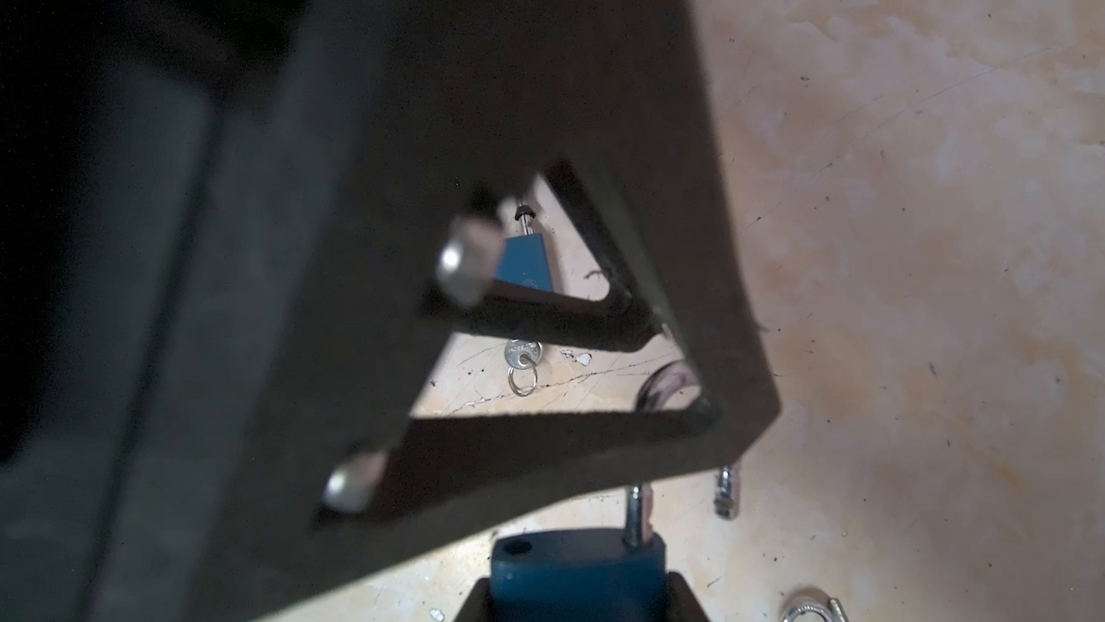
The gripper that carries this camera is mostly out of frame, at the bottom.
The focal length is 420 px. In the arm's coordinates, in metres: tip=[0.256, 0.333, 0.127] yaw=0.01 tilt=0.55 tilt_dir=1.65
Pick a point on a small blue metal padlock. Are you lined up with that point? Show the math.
Small blue metal padlock: pixel (577, 583)
Spot straight below the gripper: (566, 606)
Gap right in the image: about 0.003 m
Gap up in the image: about 0.011 m
Image right, in the arm's axes = (cos(yaw), sin(yaw)) = (cos(0.01), sin(0.01)) = (1.000, 0.010)
Image up, in the arm's axes = (-sin(yaw), cos(yaw)) = (-0.010, 1.000)
Move = gap right * image right + gap up * image up = 0.003 * (1.000, 0.010) + 0.011 * (-0.010, 1.000) = (0.003, 0.011) m
New position = tip + move = (0.256, 0.333) + (0.003, 0.011) = (0.259, 0.344) m
Length of the move = sqrt(0.003^2 + 0.011^2) = 0.011 m
Lined up (within 0.02 m)? 0.011 < 0.02, so yes
